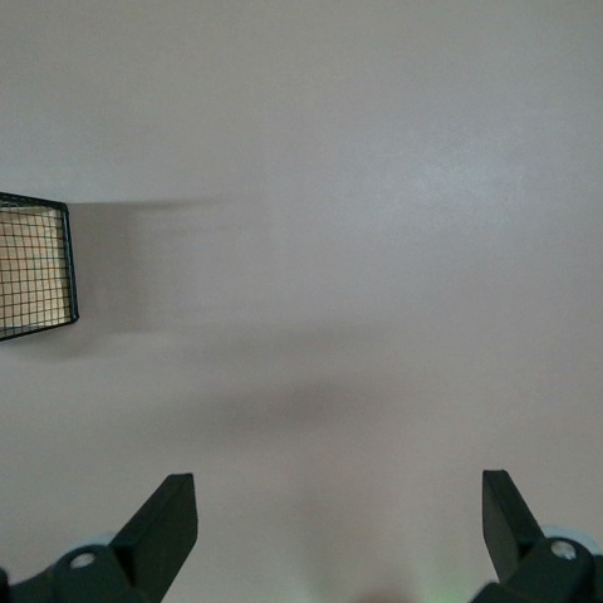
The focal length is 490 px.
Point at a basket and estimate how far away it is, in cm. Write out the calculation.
Location: (21, 266)
Opposite edges: (22, 196), (22, 336)
Apparent size = 336 - 196 = 140 px
Actual size ~ 16.1 cm
Distance from the camera = focal length * actual size / apparent size = 490 * 16.1 / 140 = 56.4 cm
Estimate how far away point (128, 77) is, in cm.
60.9
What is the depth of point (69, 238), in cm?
62.9
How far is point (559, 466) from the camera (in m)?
0.67
